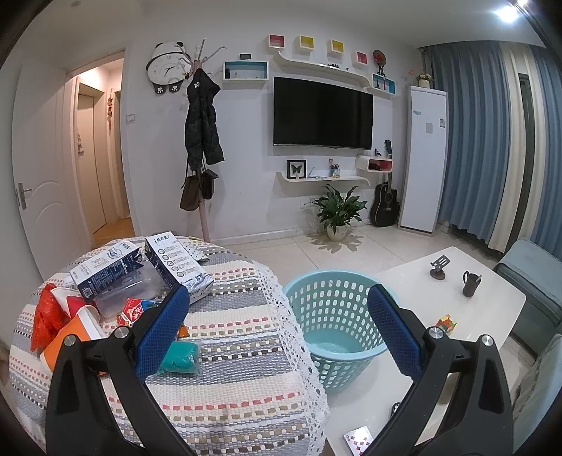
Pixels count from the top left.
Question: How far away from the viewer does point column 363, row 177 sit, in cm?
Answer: 210.3 centimeters

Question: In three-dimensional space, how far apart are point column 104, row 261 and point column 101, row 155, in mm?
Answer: 3367 millimeters

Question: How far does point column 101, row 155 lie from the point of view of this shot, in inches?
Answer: 89.9 inches

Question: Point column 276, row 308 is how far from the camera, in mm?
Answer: 309 millimeters

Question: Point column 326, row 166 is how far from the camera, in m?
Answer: 2.033 meters

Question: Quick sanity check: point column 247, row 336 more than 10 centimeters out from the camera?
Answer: Yes

